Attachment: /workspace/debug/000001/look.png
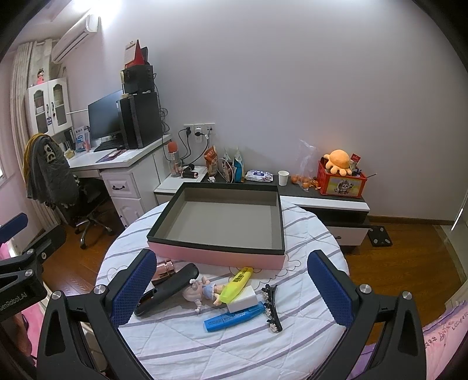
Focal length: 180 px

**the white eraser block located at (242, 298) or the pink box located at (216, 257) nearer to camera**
It looks like the white eraser block is nearer.

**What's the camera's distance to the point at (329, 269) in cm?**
The depth is 8.2 centimetres.

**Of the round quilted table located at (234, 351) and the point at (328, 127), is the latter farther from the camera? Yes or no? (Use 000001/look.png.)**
yes

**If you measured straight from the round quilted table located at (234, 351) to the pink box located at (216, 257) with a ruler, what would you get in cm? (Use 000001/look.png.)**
About 18.0 centimetres, straight-line.

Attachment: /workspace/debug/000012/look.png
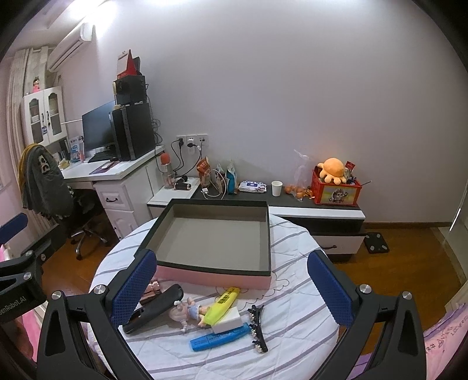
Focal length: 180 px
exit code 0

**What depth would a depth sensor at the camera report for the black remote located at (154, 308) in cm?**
The camera is 24.8 centimetres from the black remote located at (154, 308).

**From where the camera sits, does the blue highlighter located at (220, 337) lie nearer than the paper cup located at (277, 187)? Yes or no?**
yes

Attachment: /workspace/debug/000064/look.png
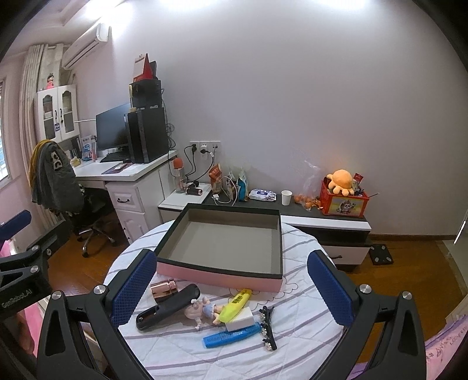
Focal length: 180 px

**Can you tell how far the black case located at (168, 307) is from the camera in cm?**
About 27.0 centimetres.

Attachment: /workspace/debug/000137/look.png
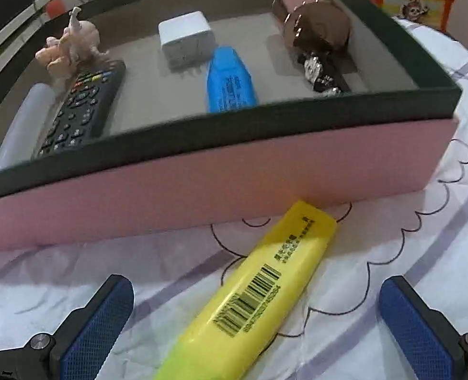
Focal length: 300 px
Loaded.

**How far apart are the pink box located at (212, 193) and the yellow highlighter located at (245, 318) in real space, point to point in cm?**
They're about 4.7 centimetres apart.

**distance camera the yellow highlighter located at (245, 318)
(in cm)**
Depth: 9.3 centimetres.

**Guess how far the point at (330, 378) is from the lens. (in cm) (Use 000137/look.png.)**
I'd say 8.6 centimetres.

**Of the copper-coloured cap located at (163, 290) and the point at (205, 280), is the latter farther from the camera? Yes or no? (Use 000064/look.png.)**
yes

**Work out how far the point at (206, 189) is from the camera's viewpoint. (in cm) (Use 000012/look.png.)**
The camera is 129.7 centimetres from the point at (206, 189).

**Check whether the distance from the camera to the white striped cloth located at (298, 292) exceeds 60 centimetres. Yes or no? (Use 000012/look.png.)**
no

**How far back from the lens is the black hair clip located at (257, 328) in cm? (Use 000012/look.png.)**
Close to 23.9 centimetres.

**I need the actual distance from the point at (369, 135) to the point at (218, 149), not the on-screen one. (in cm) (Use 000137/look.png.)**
approx 5.1 centimetres

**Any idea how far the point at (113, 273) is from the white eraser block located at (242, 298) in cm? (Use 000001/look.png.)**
Roughly 28.8 centimetres.

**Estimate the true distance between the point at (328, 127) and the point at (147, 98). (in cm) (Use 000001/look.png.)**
About 124.8 centimetres apart.

